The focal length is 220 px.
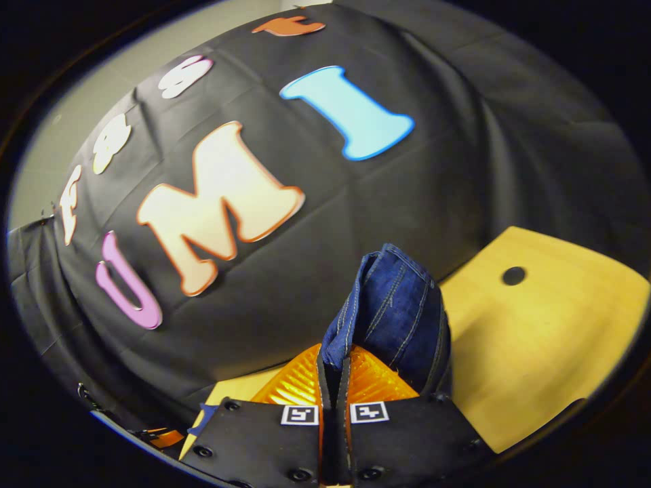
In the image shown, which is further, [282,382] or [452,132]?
[452,132]

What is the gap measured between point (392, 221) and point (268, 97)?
380 mm

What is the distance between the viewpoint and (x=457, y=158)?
0.35 m

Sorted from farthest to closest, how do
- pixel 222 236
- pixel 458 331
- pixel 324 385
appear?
1. pixel 222 236
2. pixel 458 331
3. pixel 324 385

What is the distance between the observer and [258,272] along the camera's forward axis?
1.257 ft

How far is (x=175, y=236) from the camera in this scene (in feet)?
1.22

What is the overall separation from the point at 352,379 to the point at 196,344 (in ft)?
1.78

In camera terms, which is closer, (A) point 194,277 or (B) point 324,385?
(B) point 324,385

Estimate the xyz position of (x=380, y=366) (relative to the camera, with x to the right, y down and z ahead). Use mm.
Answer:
(27, 70, 91)

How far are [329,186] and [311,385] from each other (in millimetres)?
343

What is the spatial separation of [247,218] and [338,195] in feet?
0.55

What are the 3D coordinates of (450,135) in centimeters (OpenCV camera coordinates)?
(25.4, -25.6, 34.0)

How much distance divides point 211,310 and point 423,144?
0.58 meters

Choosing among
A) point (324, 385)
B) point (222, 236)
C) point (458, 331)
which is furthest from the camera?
point (222, 236)

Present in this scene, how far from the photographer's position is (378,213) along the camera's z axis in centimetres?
38.0

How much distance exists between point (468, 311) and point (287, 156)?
1.419ft

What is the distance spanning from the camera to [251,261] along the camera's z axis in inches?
14.86

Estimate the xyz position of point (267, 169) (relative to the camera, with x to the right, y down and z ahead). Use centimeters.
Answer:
(-10.3, -14.9, 35.6)

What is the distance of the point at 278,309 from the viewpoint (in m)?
0.40

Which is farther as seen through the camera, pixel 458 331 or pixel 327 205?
pixel 327 205

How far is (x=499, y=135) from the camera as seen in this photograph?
340mm

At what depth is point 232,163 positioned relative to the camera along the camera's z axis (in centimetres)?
35.0

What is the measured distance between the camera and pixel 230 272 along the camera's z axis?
1.266 ft
